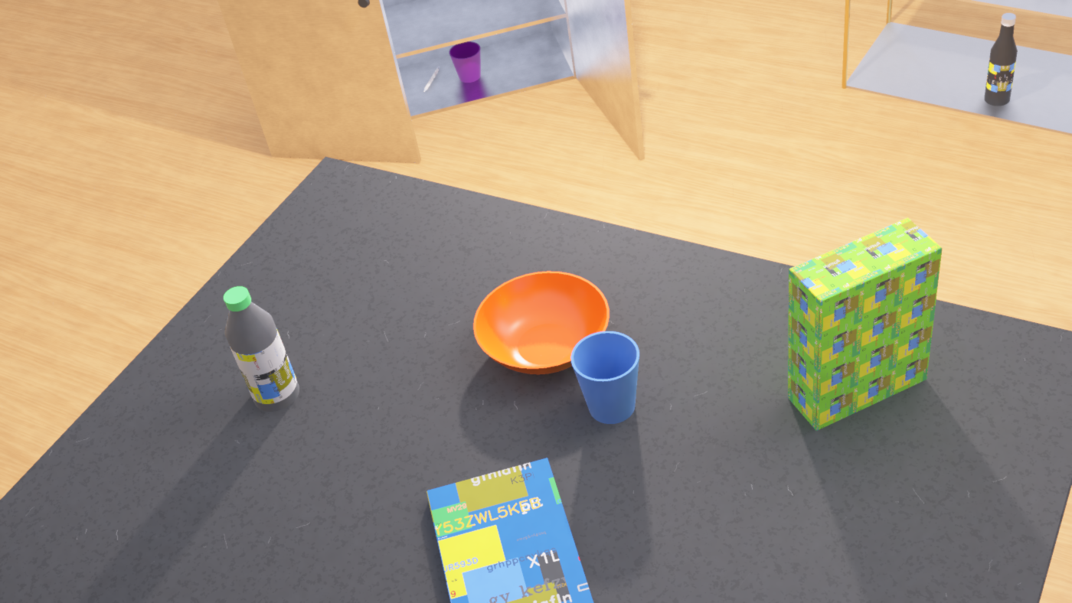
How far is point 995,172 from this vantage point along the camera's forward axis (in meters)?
2.892

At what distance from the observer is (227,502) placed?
4.973ft

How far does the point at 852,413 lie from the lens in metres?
1.485

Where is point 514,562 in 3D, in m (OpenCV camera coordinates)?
(-0.024, 0.286, 1.379)

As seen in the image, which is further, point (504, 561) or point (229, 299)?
point (229, 299)

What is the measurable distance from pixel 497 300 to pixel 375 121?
1.597 m

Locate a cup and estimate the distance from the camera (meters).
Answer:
(603, 364), 1.537 meters

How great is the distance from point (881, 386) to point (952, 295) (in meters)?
1.251

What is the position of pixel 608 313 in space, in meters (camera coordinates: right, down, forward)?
(0.091, 0.015, 1.588)

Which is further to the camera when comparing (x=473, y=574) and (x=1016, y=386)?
(x=1016, y=386)

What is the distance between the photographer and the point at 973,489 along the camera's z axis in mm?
1388

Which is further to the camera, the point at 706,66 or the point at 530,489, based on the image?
the point at 706,66

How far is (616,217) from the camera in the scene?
2.955 m

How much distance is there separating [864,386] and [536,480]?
394mm

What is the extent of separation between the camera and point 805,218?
2866 millimetres

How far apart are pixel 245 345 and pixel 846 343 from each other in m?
0.709

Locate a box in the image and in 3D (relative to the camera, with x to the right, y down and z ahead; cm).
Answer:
(861, 322), at (35.7, 2.3, 138.3)

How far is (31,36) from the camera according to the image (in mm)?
3955

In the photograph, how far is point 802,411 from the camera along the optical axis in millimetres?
1491
